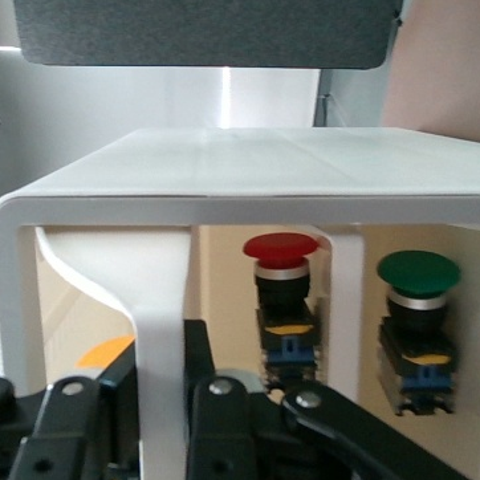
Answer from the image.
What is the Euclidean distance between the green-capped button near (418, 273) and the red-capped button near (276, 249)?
70 millimetres
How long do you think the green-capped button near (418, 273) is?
37 millimetres
